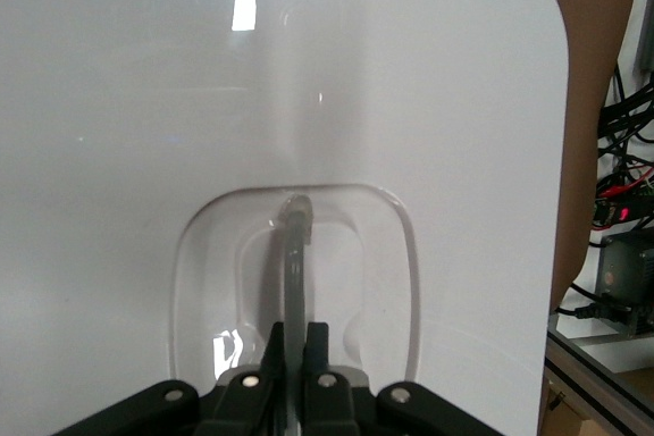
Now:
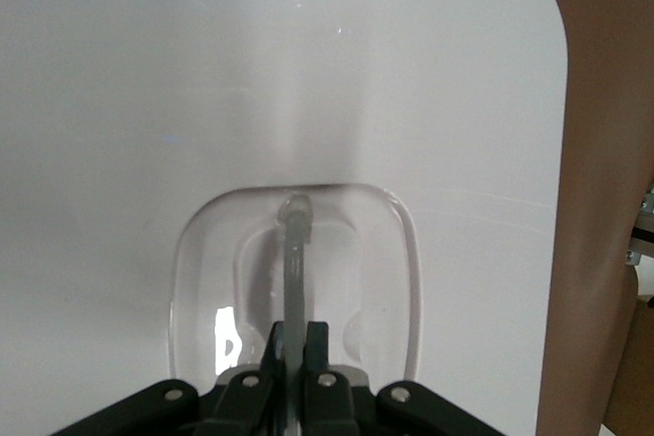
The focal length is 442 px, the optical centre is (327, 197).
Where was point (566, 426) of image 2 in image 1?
out of view
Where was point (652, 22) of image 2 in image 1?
hidden
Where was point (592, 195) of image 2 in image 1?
hidden
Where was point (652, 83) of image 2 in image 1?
hidden
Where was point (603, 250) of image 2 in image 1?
hidden
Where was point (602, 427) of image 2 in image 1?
out of view
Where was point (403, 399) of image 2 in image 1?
on the gripper
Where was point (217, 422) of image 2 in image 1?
on the gripper
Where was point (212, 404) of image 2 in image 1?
on the gripper
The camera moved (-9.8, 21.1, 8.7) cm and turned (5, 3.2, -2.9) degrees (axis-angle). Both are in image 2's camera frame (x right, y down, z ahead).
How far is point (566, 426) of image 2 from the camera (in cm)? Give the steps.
Match in image 1: out of view, so can't triangulate
Depth by eye ≈ 50.1 cm
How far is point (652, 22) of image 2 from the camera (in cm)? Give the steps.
Match in image 1: hidden, so can't triangulate
Depth by eye ≈ 41.4 cm
